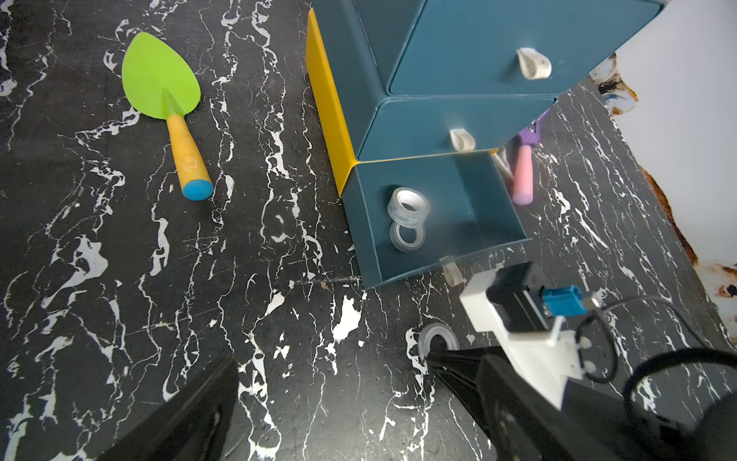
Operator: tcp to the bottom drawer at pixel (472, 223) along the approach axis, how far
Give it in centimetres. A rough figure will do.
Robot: Roughly 25 centimetres ahead of the tips.
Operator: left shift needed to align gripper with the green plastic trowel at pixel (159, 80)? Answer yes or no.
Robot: Yes.
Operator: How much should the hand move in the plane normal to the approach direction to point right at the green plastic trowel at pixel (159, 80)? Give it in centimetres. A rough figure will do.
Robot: Shift 23 centimetres to the left and 9 centimetres up.
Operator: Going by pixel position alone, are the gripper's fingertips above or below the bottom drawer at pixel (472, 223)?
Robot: In the picture, the gripper's fingertips are below the bottom drawer at pixel (472, 223).
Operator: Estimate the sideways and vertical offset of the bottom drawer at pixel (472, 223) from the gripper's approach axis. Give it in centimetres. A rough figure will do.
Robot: In the gripper's frame, pointing the fingers straight at the bottom drawer at pixel (472, 223) calls for a shift of 15 centimetres to the right and 7 centimetres down.
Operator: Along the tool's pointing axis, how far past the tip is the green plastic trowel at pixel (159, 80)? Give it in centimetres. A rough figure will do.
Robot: Approx. 27 centimetres.
